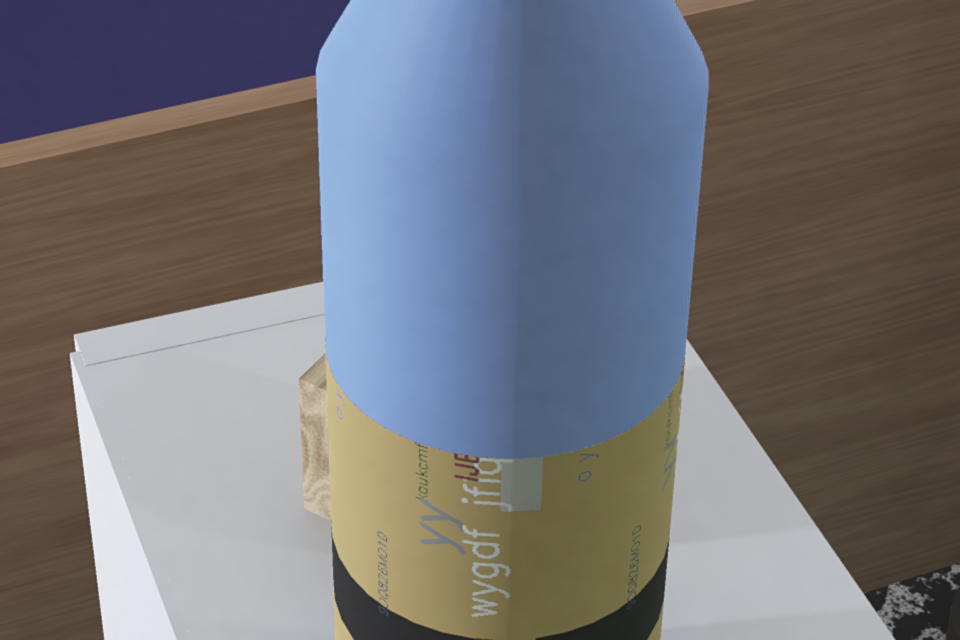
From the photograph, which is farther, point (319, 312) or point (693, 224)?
point (319, 312)

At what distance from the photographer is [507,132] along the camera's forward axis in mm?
497

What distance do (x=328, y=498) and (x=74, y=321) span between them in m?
0.53

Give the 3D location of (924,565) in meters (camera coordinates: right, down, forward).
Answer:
(0.315, 0.174, 1.682)

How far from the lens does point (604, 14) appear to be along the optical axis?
1.634 ft

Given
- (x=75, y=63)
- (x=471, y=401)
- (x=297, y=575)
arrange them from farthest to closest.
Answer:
(x=75, y=63) → (x=297, y=575) → (x=471, y=401)

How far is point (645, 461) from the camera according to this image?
568 millimetres

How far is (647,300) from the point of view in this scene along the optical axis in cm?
53.4

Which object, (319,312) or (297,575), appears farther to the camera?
(319,312)

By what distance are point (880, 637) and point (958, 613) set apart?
57.2 centimetres

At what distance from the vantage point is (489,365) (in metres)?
0.53

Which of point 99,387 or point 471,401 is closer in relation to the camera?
point 471,401

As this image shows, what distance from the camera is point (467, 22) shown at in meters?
0.49

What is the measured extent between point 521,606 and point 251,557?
0.600 ft

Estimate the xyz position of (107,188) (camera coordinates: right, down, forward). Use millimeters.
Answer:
(-189, -67, 1207)

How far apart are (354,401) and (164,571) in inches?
7.74

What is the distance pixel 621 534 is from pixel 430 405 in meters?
0.07

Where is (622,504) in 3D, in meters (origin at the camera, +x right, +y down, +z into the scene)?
(0.034, 0.044, 0.570)

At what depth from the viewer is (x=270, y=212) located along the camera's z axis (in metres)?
1.26

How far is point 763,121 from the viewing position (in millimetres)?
1365

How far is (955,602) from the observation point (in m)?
1.28

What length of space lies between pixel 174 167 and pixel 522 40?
74.2 cm

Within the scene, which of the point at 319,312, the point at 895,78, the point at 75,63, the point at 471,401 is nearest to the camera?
the point at 471,401
